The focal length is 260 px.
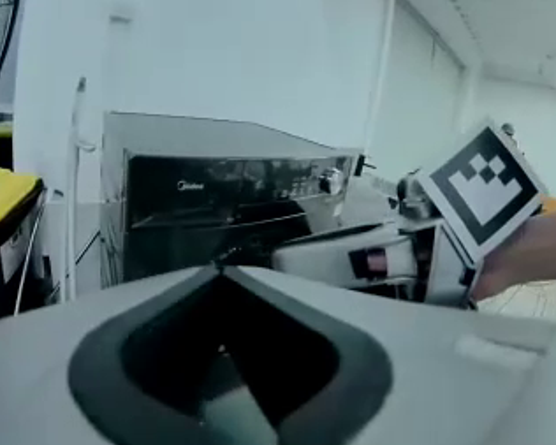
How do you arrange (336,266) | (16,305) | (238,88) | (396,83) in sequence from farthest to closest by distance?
(396,83) > (238,88) > (16,305) > (336,266)

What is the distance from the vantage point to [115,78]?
2.524 feet

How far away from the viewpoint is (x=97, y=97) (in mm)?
764

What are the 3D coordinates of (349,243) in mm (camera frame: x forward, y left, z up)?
(195, -50, -16)

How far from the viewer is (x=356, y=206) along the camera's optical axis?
5.905ft

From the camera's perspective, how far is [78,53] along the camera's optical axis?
0.634m

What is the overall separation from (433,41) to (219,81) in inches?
127.20

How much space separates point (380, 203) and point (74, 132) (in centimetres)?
165.8

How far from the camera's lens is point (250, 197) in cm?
50.5

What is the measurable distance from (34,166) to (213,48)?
912mm

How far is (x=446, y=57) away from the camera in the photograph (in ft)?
10.335

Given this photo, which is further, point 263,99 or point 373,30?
point 373,30

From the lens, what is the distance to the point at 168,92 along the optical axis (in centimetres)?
93.6

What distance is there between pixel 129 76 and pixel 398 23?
8.344ft

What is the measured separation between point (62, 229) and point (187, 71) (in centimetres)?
82.3

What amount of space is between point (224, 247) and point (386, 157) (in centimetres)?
268.2

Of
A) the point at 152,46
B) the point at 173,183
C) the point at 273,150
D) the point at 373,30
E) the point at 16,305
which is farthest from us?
the point at 373,30

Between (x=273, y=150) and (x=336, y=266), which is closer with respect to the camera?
(x=336, y=266)

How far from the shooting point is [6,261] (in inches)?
23.40

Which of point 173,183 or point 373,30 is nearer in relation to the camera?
point 173,183

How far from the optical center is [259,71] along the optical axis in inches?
46.26

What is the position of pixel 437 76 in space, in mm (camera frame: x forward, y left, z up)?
(3092, -2263, 1785)

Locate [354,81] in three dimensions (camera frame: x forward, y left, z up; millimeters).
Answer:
(1717, -586, 958)
